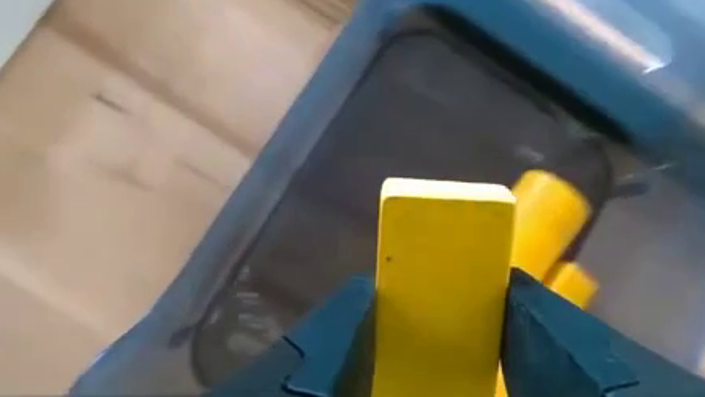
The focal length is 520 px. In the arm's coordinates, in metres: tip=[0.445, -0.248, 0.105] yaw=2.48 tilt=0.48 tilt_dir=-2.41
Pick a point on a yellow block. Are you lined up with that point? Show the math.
Yellow block: at (446, 218)
Spot straight below the gripper: (437, 291)
Gap right in the picture ≈ -0.002 m
Gap up in the picture ≈ 0.014 m
Picture right, in the arm's axes = (cos(yaw), sin(yaw)) = (cos(2.48), sin(2.48)) = (-0.789, 0.614)
Picture up, in the arm's axes = (-sin(yaw), cos(yaw)) = (-0.614, -0.789)
Move = gap right × picture right + gap up × picture up = -0.002 × (-0.789, 0.614) + 0.014 × (-0.614, -0.789) = (-0.007, -0.012) m
Target = tip + move = (0.445, -0.248) + (-0.007, -0.012) = (0.438, -0.260) m
Length of the move = √((-0.007)² + (-0.012)²) = 0.014 m
Lined up (within 0.02 m)? 0.014 < 0.02, so yes
